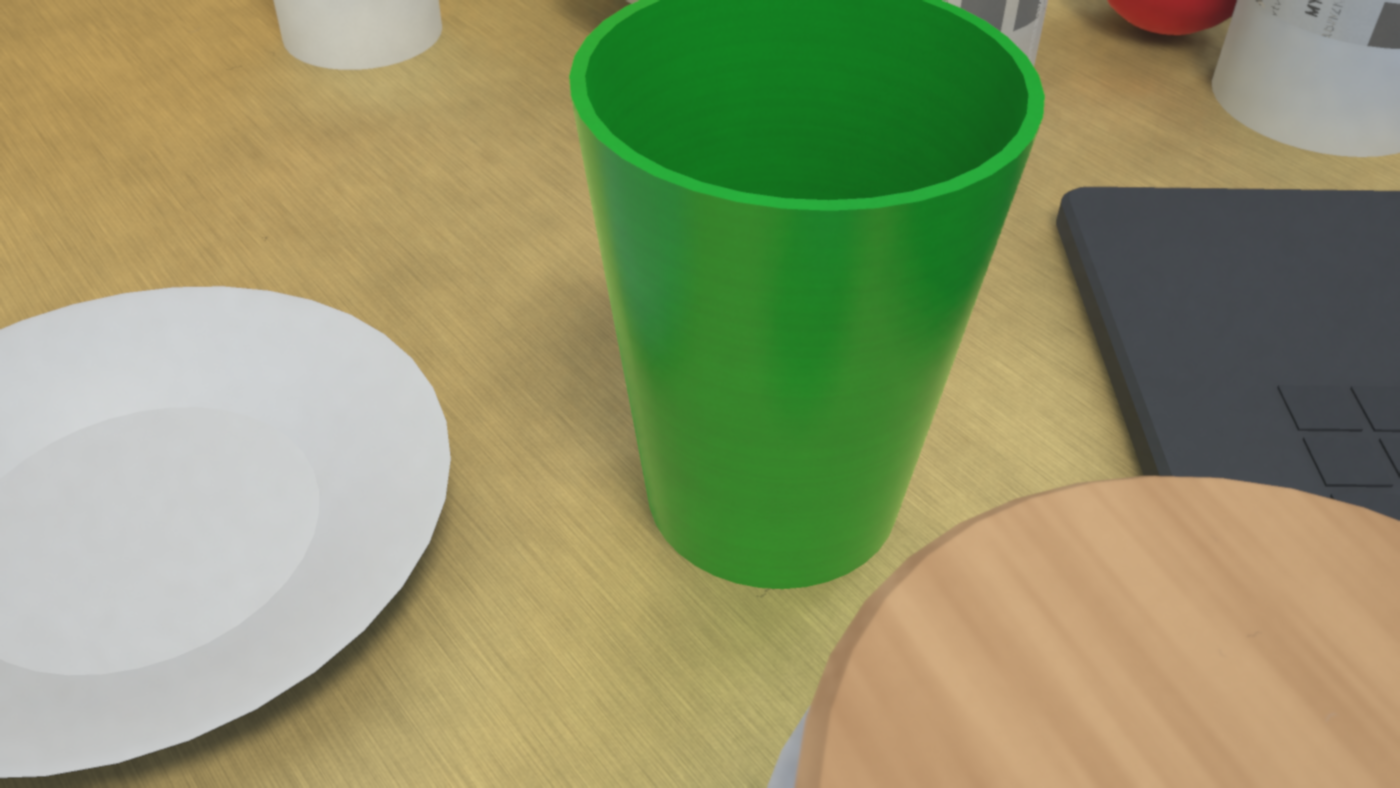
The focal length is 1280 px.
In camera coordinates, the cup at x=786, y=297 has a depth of 22.4 cm.
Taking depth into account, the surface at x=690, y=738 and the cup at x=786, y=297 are 10.0 cm apart.
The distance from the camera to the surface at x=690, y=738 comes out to 26.7 cm.
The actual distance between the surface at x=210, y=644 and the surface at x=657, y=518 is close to 10.3 cm.
